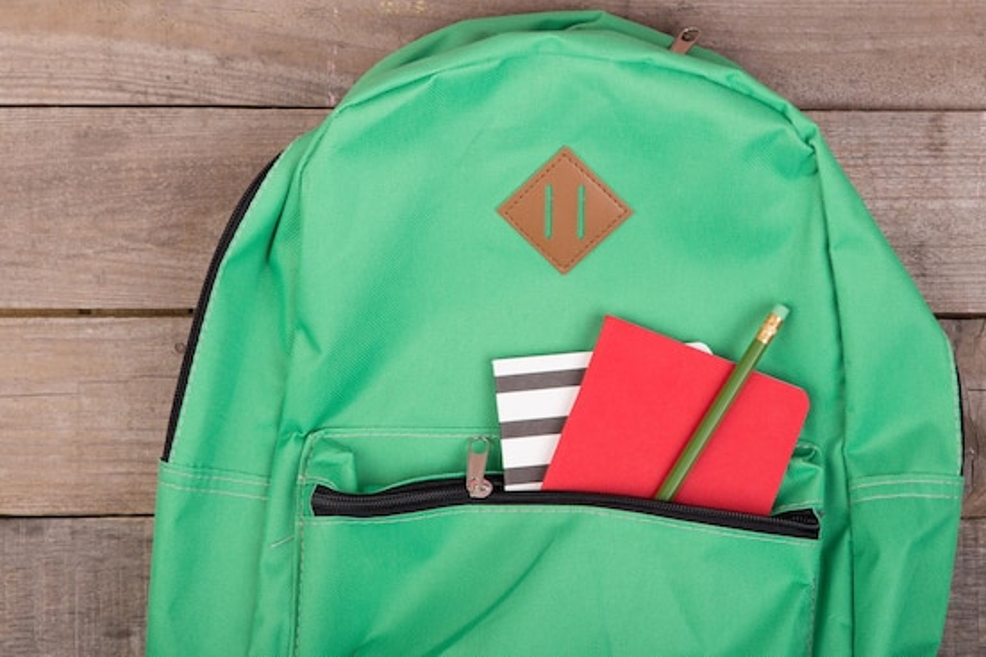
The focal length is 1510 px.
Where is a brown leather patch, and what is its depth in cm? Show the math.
Position in the image: (565, 211)
Opposite edges: (499, 207), (631, 211)
Size in the image = sqrt((631 - 499)**2 + (211 - 207)**2) = 132 px
Real size ~ 5.4 cm
Distance from the camera = focal length * real size / size in the image = 1510 * 5.4 / 132 = 61.8 cm
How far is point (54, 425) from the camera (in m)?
0.695
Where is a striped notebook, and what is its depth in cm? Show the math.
Position in the image: (536, 409)
Opposite edges: (506, 488), (567, 352)
Size in the image = sqrt((567 - 506)**2 + (488 - 352)**2) = 149 px
Real size ~ 6.0 cm
Distance from the camera = focal length * real size / size in the image = 1510 * 6.0 / 149 = 60.8 cm
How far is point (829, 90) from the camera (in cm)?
69.9
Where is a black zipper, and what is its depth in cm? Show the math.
Position in the image: (501, 497)
Opposite edges: (311, 497), (818, 522)
Size in the image = sqrt((818 - 311)**2 + (522 - 497)**2) = 508 px
Real size ~ 20.3 cm
Distance from the camera = focal length * real size / size in the image = 1510 * 20.3 / 508 = 60.3 cm
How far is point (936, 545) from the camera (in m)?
0.623
